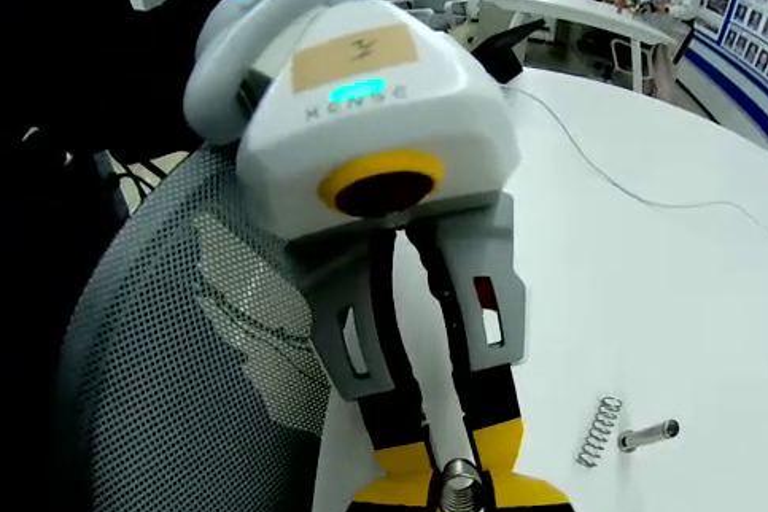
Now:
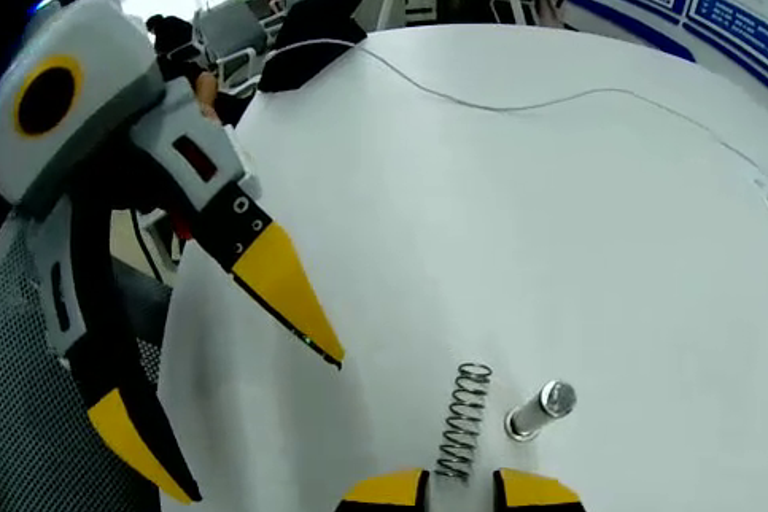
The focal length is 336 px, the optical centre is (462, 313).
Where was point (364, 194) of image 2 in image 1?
[547, 250]
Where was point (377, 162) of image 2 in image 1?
[555, 224]
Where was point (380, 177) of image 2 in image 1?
[558, 239]
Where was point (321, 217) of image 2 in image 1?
[514, 258]
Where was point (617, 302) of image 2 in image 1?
[695, 379]
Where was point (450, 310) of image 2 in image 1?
[602, 359]
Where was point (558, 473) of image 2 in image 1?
[642, 476]
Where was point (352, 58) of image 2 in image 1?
[515, 94]
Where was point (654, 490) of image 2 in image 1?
[688, 503]
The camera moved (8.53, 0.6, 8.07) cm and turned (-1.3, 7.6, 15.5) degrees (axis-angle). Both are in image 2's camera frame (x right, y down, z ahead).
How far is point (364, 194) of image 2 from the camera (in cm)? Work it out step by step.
Same point in image 1: (547, 250)
Lens distortion: too large to triangulate
Depth ≈ 21.2 cm
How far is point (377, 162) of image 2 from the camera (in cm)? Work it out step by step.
Same point in image 1: (555, 224)
Lens distortion: too large to triangulate
Depth ≈ 22.9 cm
